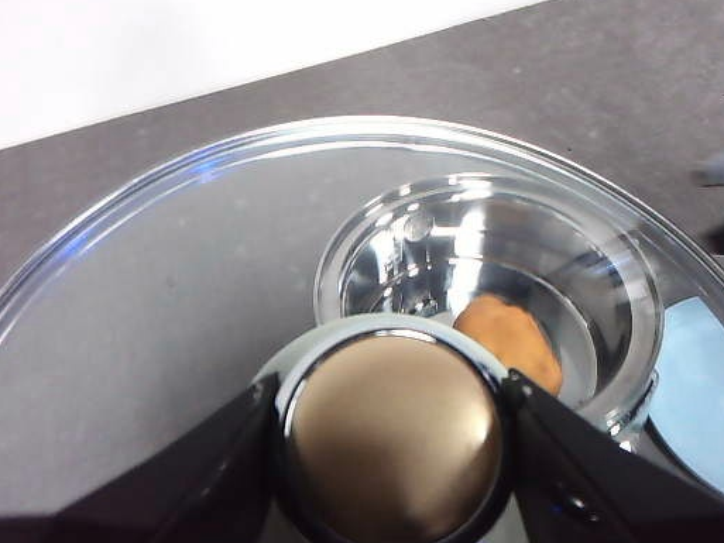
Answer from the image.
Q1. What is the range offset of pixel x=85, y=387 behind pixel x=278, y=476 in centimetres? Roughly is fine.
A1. The gap is 44 cm.

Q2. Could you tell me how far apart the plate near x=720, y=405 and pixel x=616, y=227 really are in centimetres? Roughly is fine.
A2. Around 38 cm, point to point.

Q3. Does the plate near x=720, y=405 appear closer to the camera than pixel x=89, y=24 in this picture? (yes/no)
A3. Yes

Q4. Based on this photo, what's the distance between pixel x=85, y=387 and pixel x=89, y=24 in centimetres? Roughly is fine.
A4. It's about 42 cm.

